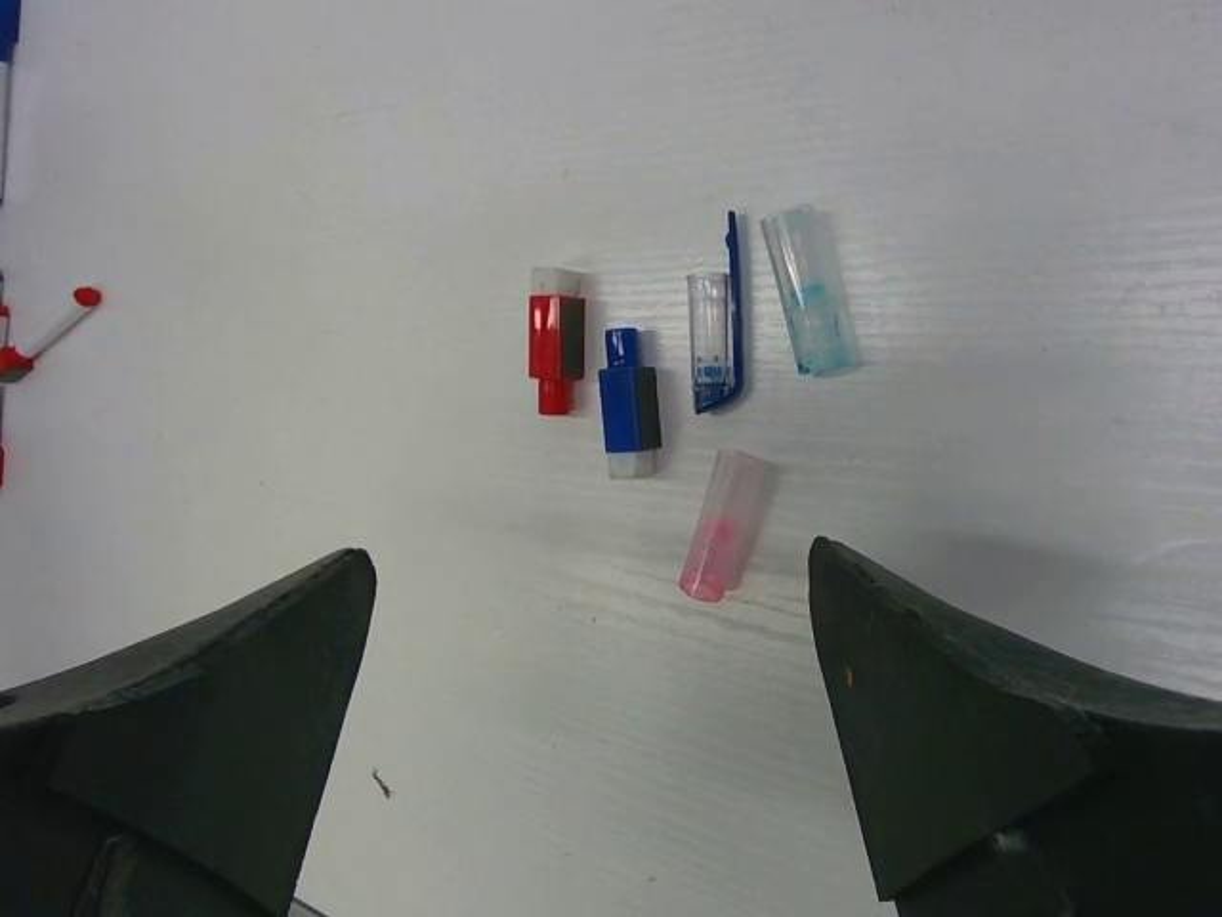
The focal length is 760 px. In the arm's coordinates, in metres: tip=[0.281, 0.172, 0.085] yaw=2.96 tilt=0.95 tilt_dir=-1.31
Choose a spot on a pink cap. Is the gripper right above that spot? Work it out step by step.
Pink cap: pixel (739, 488)
Going straight down, the gripper lands at: (701, 529)
Gap right in the picture ≈ 0.010 m
Gap up in the picture ≈ 0.011 m
Picture right, in the arm's axes = (cos(yaw), sin(yaw)) = (cos(2.96), sin(2.96)) = (-0.984, 0.181)
Picture up, in the arm's axes = (-sin(yaw), cos(yaw)) = (-0.181, -0.984)
Move = gap right × picture right + gap up × picture up = 0.010 × (-0.984, 0.181) + 0.011 × (-0.181, -0.984) = (-0.012, -0.009) m
New position = tip + move = (0.281, 0.172) + (-0.012, -0.009) = (0.269, 0.163) m
Distance to move = √((-0.012)² + (-0.009)²) = 0.015 m
Lined up (within 0.02 m)? 0.015 < 0.02, so yes
